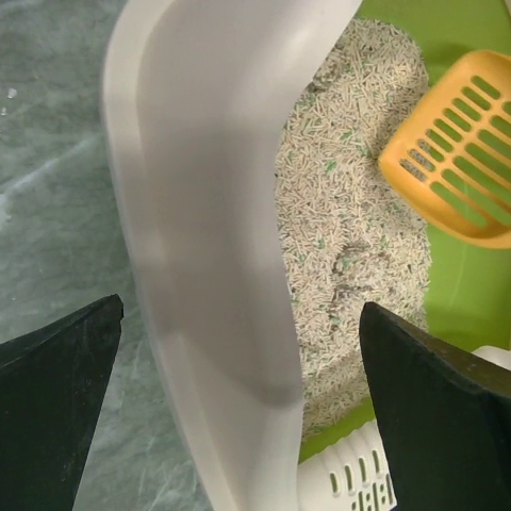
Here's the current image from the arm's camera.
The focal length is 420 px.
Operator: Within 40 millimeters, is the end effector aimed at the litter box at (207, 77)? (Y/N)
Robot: N
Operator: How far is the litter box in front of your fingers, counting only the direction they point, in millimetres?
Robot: 42
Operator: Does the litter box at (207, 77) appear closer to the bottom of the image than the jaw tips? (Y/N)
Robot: N
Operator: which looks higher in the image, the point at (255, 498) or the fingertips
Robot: the fingertips
